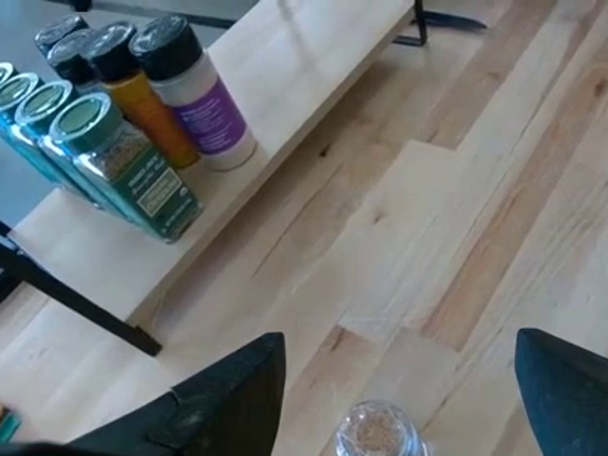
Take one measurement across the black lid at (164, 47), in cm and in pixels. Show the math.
Actual span: about 4.1 cm
Endpoints: (139, 61), (193, 33)
Span in the image = sqrt((193 - 139)^2 + (61 - 33)^2) = 61 px
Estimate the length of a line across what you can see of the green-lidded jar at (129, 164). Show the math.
Actual span: about 4.1 cm
Endpoints: (106, 186), (152, 144)
Span in the image = sqrt((152 - 106)^2 + (186 - 144)^2) = 62 px
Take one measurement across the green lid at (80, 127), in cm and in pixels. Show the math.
Actual span: about 3.9 cm
Endpoints: (61, 144), (111, 103)
Span in the image = sqrt((111 - 61)^2 + (144 - 103)^2) = 65 px
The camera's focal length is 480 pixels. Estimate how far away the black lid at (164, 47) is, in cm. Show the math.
Distance = focal length * actual span / span in the image = 480 * 4.1 / 61 = 32.3 cm
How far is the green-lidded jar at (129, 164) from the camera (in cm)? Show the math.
Distance = focal length * actual span / span in the image = 480 * 4.1 / 62 = 31.7 cm
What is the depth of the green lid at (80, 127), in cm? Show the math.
Distance = focal length * actual span / span in the image = 480 * 3.9 / 65 = 28.8 cm
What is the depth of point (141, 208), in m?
0.334
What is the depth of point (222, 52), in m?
0.511
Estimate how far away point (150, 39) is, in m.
0.321
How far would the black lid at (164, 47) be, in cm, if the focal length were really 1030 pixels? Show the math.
Distance = focal length * actual span / span in the image = 1030 * 4.1 / 61 = 69.2 cm
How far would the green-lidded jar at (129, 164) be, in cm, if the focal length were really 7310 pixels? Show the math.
Distance = focal length * actual span / span in the image = 7310 * 4.1 / 62 = 483.4 cm
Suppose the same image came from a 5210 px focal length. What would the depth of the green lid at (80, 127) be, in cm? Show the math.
Distance = focal length * actual span / span in the image = 5210 * 3.9 / 65 = 312.6 cm
